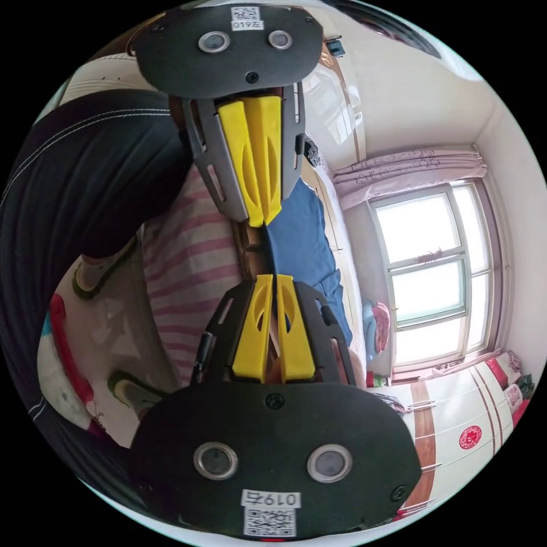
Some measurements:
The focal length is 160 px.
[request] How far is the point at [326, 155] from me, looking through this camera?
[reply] 1.94 meters.
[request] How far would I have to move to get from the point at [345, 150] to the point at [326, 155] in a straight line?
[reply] 0.31 meters.
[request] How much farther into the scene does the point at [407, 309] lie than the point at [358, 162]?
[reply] 0.45 meters.
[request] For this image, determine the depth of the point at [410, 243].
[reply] 2.49 meters.
